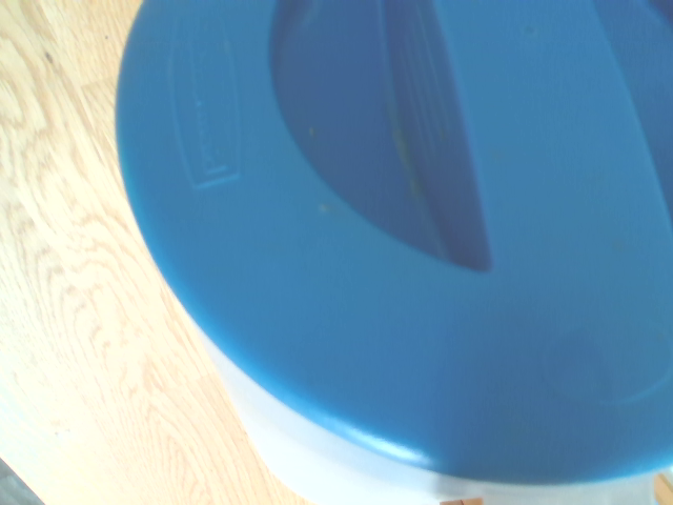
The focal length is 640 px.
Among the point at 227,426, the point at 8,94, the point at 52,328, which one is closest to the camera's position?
the point at 8,94

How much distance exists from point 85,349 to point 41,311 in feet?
0.123

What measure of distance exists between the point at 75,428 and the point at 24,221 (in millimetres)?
159

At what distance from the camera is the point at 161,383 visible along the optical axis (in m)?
0.421

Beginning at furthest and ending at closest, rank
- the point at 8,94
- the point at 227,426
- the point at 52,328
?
the point at 227,426 > the point at 52,328 > the point at 8,94

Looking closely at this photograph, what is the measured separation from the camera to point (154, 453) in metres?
0.460

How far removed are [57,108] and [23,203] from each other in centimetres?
5.5

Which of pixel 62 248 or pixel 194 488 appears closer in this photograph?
pixel 62 248

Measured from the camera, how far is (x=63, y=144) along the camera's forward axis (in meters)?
0.322

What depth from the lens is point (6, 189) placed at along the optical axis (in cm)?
32.7

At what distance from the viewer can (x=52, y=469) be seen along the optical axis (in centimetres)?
44.3

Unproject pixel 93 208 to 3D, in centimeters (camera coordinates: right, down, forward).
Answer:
(-13.1, -2.1, 34.4)

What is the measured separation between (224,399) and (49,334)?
0.124 meters

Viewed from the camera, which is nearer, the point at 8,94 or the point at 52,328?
the point at 8,94

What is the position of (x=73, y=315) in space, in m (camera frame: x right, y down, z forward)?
(-0.154, 0.040, 0.375)

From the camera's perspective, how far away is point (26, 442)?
16.60 inches

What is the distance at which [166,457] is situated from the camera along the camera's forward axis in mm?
466

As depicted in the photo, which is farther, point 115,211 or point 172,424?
point 172,424

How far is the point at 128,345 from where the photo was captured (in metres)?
0.398

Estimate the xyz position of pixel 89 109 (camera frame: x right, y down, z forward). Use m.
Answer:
(-0.122, -0.068, 0.316)

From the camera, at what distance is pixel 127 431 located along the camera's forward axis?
0.439 m

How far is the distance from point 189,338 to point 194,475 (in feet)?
0.460

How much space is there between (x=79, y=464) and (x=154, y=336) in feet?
0.409
